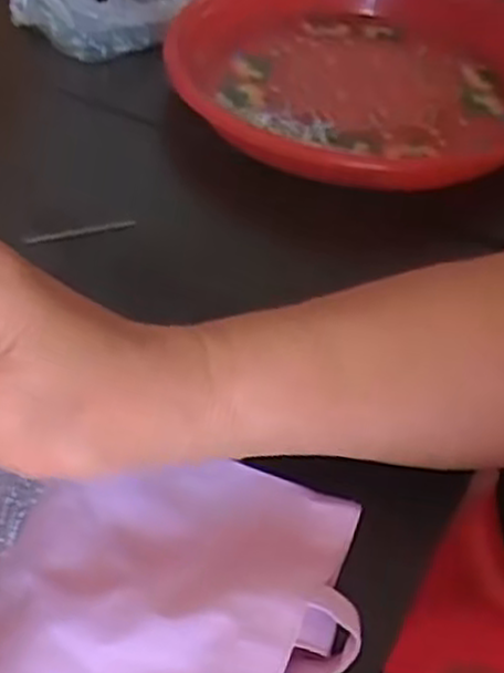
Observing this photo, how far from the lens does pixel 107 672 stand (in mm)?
258

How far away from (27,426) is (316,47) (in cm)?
43.9

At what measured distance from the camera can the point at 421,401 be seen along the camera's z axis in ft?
0.996

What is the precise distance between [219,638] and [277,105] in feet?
1.155

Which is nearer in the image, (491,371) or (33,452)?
(33,452)

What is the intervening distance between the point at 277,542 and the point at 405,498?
0.058 metres

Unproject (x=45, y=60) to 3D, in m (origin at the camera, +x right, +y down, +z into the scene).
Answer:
(-0.134, -0.176, 0.570)

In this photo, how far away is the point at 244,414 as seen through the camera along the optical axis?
0.894 feet

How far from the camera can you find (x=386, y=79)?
572 millimetres

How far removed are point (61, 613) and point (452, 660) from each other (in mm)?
499

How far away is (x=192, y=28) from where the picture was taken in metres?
0.540

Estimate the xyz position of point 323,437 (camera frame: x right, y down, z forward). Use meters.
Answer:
(0.024, 0.036, 0.298)

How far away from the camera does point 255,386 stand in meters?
0.272

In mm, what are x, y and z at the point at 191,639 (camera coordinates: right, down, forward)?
(-19, 98, 267)

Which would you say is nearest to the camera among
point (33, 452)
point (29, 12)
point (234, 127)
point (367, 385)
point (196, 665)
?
point (33, 452)

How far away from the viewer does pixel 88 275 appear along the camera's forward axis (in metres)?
0.434

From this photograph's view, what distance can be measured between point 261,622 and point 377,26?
0.469m

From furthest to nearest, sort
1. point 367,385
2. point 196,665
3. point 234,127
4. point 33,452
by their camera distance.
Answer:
point 234,127 > point 367,385 > point 196,665 > point 33,452

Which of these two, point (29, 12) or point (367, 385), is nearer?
point (367, 385)

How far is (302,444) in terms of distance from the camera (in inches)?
11.68

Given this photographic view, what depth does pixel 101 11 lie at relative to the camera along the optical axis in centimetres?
54.7

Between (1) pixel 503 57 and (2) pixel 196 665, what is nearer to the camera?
(2) pixel 196 665

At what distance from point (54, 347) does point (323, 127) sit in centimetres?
32.2
